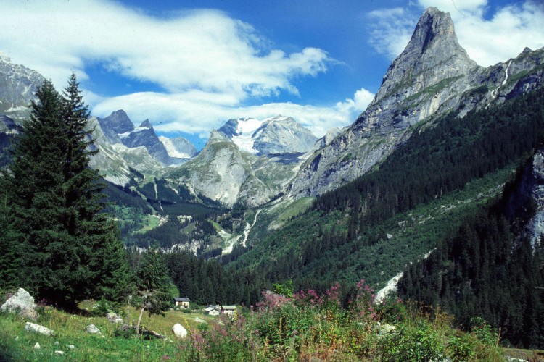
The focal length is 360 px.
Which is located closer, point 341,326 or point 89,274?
point 341,326

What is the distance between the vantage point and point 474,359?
352 inches

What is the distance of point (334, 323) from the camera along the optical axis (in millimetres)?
10227

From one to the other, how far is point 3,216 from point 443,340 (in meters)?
24.7

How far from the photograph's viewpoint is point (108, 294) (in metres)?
24.7

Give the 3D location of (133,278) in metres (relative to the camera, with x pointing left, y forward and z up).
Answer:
(10.84, 28.11, -7.66)

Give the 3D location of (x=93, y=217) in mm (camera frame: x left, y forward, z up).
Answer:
(11645, 23328, -2386)

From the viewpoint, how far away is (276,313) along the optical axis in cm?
950

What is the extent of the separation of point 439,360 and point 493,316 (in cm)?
6760

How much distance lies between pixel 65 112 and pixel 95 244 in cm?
901

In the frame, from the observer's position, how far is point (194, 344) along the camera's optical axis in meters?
8.98

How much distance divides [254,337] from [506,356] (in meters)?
7.76

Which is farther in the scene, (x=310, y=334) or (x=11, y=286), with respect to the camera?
(x=11, y=286)

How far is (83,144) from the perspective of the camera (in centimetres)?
2334

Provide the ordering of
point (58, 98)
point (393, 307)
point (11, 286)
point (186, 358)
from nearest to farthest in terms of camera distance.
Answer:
point (186, 358) < point (393, 307) < point (11, 286) < point (58, 98)

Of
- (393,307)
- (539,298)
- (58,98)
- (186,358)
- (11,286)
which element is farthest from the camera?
(539,298)

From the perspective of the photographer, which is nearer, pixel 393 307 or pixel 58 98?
pixel 393 307

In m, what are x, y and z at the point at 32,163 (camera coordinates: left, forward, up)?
(15.24, 22.77, 1.08)

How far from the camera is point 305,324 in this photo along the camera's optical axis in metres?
9.17

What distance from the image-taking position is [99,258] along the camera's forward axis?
22.3 metres

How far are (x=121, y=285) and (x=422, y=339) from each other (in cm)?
2596

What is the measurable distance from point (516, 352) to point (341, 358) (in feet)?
25.3

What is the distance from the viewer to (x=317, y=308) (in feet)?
37.0
